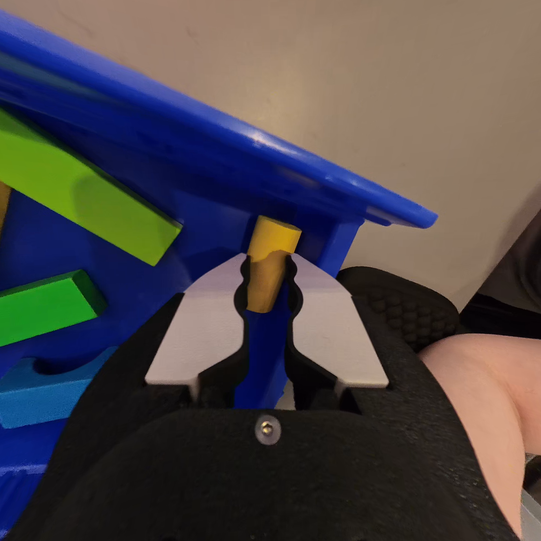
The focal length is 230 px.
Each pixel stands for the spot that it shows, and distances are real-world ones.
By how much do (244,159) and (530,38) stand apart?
0.814ft

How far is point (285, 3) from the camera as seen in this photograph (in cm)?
12.0

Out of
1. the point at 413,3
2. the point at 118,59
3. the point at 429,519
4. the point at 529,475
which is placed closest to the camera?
the point at 429,519

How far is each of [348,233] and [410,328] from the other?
15.6 centimetres

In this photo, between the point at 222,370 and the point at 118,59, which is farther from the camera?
the point at 118,59

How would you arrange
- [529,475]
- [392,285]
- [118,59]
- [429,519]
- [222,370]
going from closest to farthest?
[429,519]
[222,370]
[118,59]
[392,285]
[529,475]

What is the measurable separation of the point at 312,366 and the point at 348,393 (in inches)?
0.46

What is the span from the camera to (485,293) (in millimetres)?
443

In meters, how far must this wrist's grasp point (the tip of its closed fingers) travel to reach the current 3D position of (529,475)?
2.774

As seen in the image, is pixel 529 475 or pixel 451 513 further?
pixel 529 475

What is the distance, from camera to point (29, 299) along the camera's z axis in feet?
0.420

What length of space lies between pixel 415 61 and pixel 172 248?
0.654 feet

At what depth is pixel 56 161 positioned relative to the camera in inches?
4.24

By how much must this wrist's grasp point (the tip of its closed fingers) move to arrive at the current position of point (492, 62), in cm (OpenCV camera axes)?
(15.6, -13.8, 1.4)

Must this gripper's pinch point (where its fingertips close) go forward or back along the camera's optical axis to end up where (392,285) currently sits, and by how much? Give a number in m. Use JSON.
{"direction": "forward", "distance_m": 0.055}

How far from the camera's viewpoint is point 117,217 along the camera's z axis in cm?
12.4

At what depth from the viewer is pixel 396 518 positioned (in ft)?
0.127

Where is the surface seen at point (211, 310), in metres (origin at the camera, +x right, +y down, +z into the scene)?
(-0.022, 0.015, 0.086)

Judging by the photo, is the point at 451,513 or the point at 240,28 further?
the point at 240,28

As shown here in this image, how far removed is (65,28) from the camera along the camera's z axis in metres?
0.105

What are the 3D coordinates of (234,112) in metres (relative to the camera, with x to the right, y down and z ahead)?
(-0.021, -0.093, 0.134)

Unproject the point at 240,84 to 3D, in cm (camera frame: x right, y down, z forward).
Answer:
(-1.7, -10.6, 12.9)

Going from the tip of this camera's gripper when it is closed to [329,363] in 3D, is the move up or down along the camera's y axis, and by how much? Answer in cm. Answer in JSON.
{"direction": "down", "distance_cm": 3.5}

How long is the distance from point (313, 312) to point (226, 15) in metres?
0.155

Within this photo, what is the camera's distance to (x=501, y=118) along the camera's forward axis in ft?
0.583

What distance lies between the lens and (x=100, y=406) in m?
0.056

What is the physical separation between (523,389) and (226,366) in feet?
0.892
